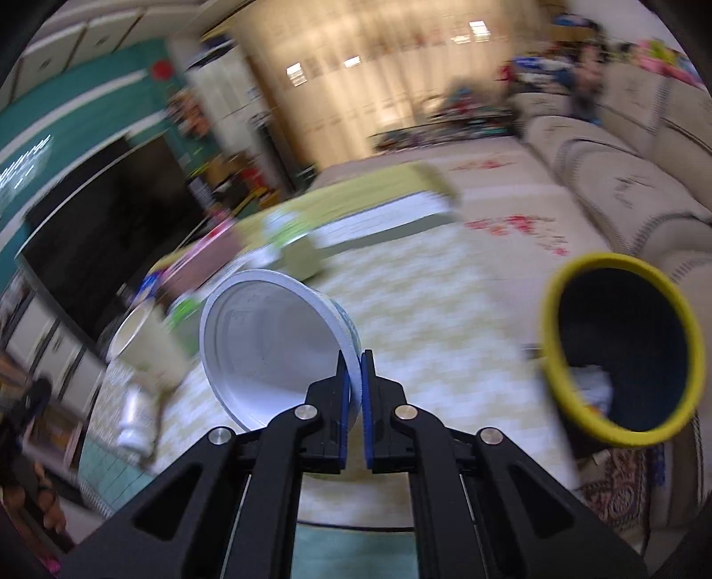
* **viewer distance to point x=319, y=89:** 7.1 feet
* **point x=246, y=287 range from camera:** 0.4 feet
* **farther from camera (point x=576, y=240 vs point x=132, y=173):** Point x=132, y=173
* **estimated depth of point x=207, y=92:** 5.7 feet
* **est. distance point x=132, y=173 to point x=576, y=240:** 8.3 feet
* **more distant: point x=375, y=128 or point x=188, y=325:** Point x=375, y=128
